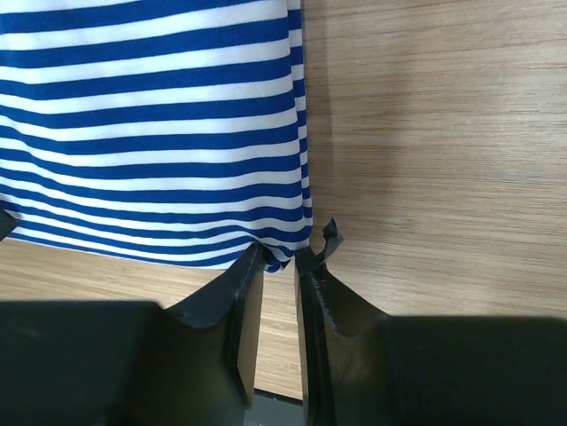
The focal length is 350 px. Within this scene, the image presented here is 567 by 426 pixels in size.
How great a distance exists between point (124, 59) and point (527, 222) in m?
0.142

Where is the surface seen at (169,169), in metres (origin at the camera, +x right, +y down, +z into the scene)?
(-0.043, -0.016, 0.129)

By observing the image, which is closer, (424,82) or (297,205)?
(424,82)

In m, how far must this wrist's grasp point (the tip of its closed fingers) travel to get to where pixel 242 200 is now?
0.034

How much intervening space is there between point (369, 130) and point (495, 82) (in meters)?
0.038

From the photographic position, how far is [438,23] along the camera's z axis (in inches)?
3.73

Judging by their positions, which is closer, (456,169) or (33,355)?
(33,355)

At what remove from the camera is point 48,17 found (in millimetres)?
112

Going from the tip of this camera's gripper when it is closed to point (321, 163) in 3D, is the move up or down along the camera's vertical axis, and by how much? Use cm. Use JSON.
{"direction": "up", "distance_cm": 3.6}

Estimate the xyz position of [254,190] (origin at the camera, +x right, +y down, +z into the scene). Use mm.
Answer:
(-11, -8, 125)

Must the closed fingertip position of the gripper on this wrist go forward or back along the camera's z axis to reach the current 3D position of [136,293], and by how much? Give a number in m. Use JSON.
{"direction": "forward", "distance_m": 0.062}

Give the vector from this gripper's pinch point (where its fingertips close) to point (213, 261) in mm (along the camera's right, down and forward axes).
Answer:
(-29, 4, 8)

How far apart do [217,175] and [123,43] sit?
0.051m

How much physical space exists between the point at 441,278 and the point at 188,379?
114 millimetres

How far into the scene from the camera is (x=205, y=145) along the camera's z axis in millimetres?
118

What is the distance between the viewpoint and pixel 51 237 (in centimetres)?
18.5

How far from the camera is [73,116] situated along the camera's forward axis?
5.04 inches

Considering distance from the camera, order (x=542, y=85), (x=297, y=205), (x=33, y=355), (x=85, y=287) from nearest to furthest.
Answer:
(x=33, y=355) < (x=542, y=85) < (x=297, y=205) < (x=85, y=287)

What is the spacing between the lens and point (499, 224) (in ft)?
0.384

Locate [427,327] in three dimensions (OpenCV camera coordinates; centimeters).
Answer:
(1.4, 1.1, 3.3)

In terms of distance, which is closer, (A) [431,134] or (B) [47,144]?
(A) [431,134]

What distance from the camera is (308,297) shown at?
92mm

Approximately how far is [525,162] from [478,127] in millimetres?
18

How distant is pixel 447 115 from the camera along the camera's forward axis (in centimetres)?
10.6

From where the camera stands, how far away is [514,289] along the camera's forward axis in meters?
0.127

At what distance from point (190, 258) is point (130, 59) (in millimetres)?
87

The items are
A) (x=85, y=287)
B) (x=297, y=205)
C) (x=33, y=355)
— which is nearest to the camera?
(x=33, y=355)
